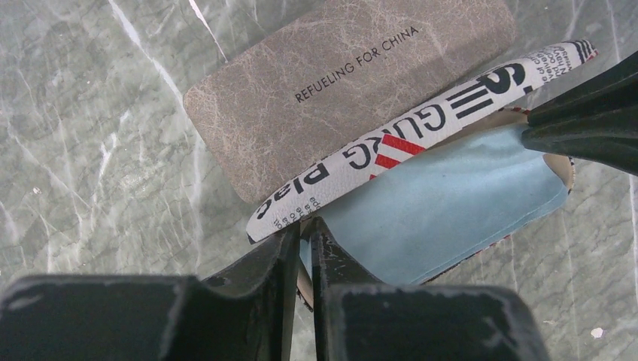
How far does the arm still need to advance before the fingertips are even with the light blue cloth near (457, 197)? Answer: 0.022 m in the pointing direction.
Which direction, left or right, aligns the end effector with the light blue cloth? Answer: right
